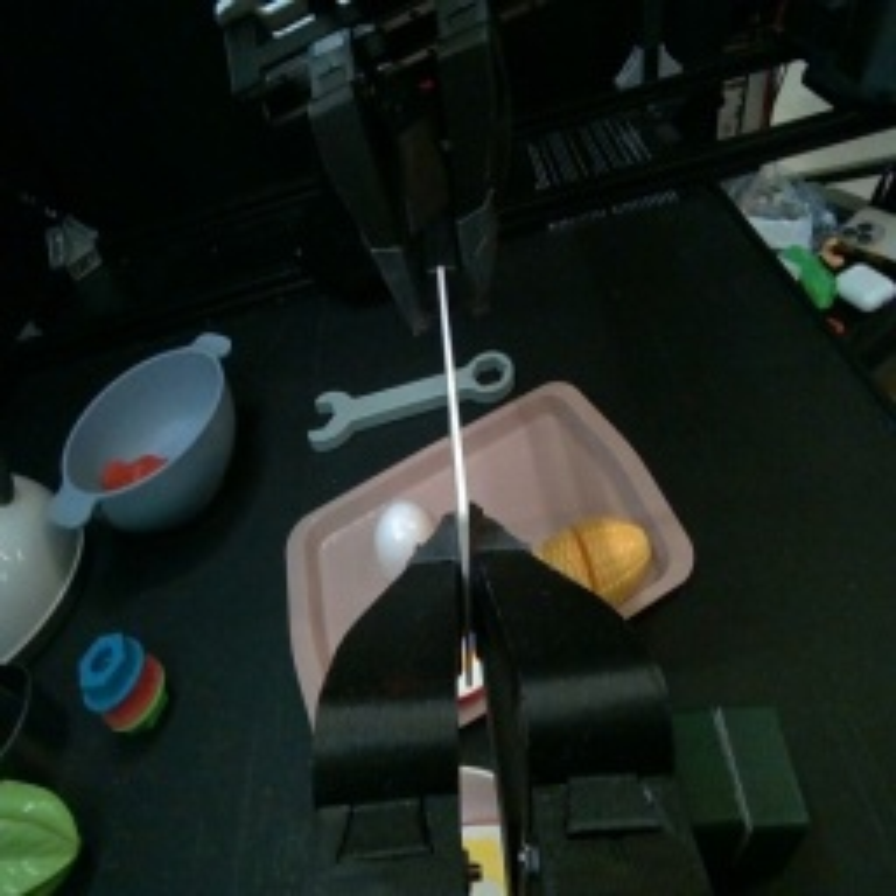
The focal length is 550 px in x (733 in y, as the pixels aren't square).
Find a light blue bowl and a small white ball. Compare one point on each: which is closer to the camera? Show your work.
Light blue bowl: at (176, 407), depth ≈ 45.1 cm
Small white ball: at (404, 526), depth ≈ 33.6 cm
Comparison: 33.6 < 45.1
Closer: small white ball
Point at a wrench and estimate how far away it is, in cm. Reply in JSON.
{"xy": [488, 379], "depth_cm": 44.4}
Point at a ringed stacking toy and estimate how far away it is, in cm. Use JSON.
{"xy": [124, 684], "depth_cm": 30.4}
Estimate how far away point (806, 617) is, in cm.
29.4
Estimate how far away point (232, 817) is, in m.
0.288
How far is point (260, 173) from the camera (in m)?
0.710
